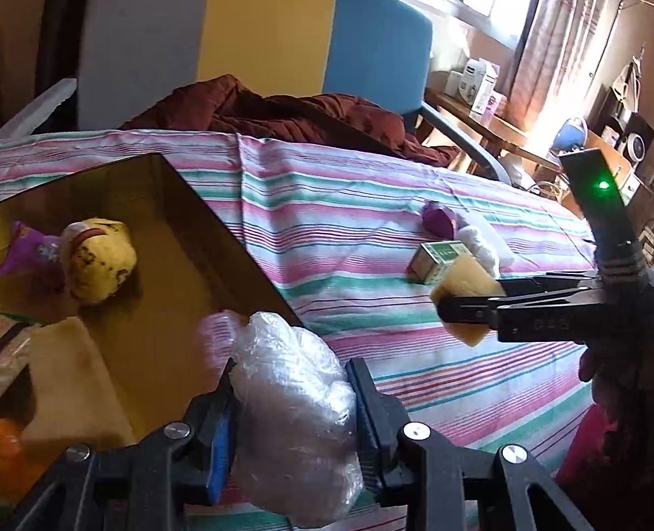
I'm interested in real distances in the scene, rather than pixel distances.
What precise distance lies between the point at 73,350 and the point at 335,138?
57.2 cm

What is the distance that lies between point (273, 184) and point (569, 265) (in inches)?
21.24

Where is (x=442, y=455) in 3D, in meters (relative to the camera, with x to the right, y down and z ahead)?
(0.028, 0.044, 0.067)

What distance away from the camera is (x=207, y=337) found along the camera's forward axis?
0.606 feet

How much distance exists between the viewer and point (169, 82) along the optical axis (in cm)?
79.3

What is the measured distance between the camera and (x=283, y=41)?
0.82 metres

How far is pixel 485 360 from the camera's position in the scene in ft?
0.93

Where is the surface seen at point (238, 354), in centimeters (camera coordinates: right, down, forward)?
(-2.8, 2.9, 10.4)

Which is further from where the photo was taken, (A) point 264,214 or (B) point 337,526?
(A) point 264,214

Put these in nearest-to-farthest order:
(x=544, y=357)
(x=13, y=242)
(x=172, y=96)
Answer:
(x=13, y=242)
(x=544, y=357)
(x=172, y=96)

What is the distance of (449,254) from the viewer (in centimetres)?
34.1

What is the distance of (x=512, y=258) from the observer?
41.8 cm

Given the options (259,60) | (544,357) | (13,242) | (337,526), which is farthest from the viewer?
(259,60)

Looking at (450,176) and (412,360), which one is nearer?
(412,360)

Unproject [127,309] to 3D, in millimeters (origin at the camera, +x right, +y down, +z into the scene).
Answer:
(-152, 33, 225)

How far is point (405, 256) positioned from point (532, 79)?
1559mm

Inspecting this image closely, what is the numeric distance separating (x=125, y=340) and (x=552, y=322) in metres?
0.28

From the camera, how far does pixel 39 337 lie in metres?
0.13

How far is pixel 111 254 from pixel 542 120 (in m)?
1.86

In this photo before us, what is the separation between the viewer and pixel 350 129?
0.61 meters

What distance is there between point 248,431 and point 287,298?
0.645 ft

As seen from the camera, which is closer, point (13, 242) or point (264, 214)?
point (13, 242)

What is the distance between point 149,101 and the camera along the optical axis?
0.81m
